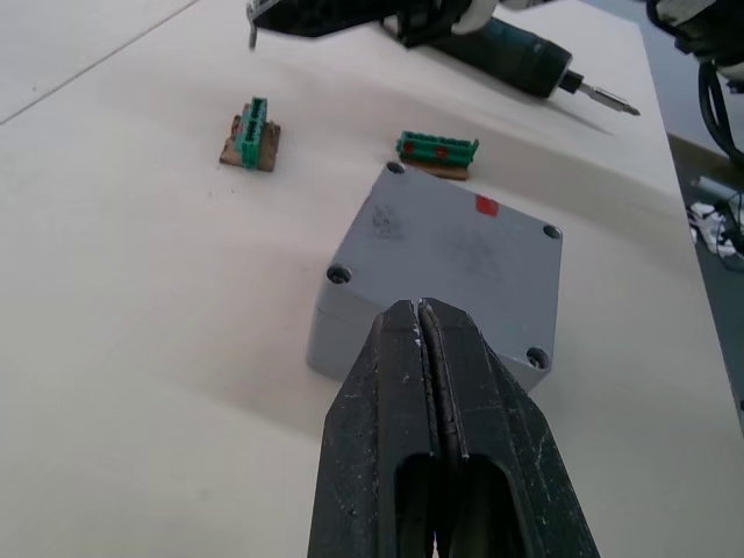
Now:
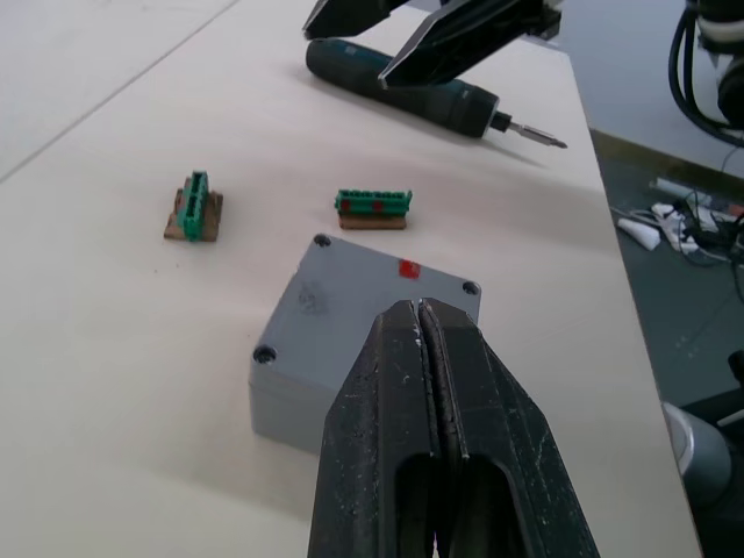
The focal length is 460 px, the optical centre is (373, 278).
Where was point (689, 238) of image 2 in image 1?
[728, 242]
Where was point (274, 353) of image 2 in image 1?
[348, 275]
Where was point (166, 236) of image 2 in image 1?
[222, 161]
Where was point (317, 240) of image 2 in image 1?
[390, 167]
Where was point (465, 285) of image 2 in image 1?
[546, 228]
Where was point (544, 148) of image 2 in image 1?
[615, 114]
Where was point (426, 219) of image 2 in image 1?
[488, 173]
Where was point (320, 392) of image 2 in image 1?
hidden
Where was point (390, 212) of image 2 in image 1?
[453, 160]
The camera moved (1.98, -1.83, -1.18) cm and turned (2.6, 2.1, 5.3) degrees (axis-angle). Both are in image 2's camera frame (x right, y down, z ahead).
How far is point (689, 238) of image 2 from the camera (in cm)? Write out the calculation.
In image 1: (728, 242)
Lens distortion: small
Without the rotation = (728, 242) rotated by (-2.6, -2.1, -5.3) degrees = (697, 233)
Shift in x = 697 - 689 = 8 px, too small to triangulate
Depth by eye ≈ 141.4 cm
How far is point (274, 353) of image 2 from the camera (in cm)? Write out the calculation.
In image 1: (348, 275)
Lens distortion: small
Without the rotation = (348, 275) rotated by (-2.6, -2.1, -5.3) degrees = (332, 299)
Shift in x = 332 - 274 = 58 px
Pixels from centre = 332 - 373 = -41 px
Depth = (focal length · move right - pixels from centre · move ahead) / shift = (460 · 1.98 - (-41) · (-1.18)) / 58 = (910.8 - 48.38) / 58 = 862.42 / 58 = 14.9 cm
